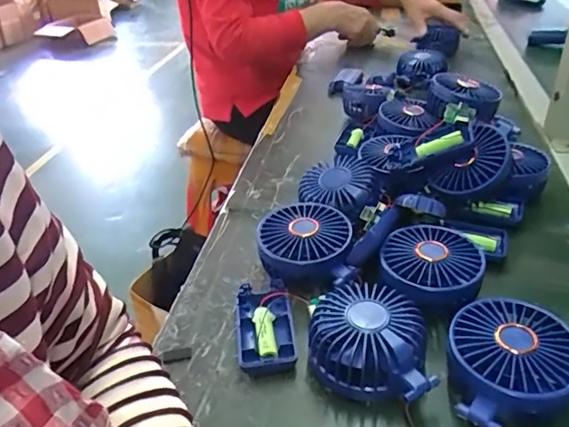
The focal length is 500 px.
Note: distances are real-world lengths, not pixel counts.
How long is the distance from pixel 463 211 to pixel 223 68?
0.655 meters

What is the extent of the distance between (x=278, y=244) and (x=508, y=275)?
0.700 feet

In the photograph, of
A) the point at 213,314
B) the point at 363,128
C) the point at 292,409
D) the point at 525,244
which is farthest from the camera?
the point at 363,128

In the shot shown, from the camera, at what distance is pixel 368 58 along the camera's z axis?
0.972 m

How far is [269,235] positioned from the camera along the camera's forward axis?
46.6cm

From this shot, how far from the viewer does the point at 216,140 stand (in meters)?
1.149

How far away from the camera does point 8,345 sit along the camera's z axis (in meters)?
0.176

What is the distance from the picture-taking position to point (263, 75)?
99.0 centimetres

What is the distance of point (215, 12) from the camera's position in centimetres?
88.8

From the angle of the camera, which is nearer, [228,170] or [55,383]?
[55,383]

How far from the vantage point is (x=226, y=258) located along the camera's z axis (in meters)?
0.506

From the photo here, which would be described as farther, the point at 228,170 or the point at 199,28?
the point at 228,170

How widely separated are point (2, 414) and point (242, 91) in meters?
0.913

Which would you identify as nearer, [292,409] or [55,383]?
[55,383]

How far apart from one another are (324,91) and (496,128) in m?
0.383

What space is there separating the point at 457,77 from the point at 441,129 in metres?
0.122

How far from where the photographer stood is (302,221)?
46.2cm

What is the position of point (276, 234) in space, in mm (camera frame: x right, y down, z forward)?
(-7, 19, 465)

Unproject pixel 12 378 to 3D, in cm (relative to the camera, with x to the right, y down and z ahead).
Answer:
(-9.6, 5.8, 17.9)

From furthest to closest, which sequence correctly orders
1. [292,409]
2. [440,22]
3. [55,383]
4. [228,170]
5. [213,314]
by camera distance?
[228,170]
[440,22]
[213,314]
[292,409]
[55,383]

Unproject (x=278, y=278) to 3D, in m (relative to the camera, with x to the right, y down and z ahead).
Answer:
(-0.005, 0.060, 0.456)

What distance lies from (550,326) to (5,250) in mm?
343

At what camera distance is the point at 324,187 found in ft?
1.704
